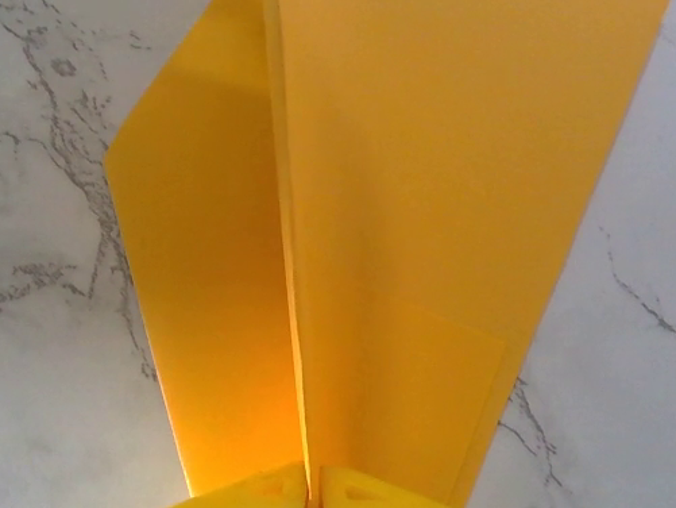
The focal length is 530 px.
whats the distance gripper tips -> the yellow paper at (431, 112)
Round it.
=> 8 cm.
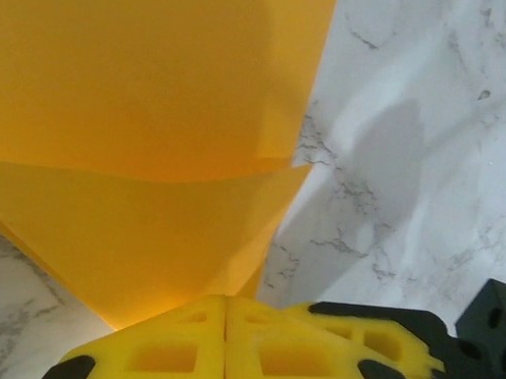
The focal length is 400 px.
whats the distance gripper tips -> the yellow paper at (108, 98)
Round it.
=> 6 cm.
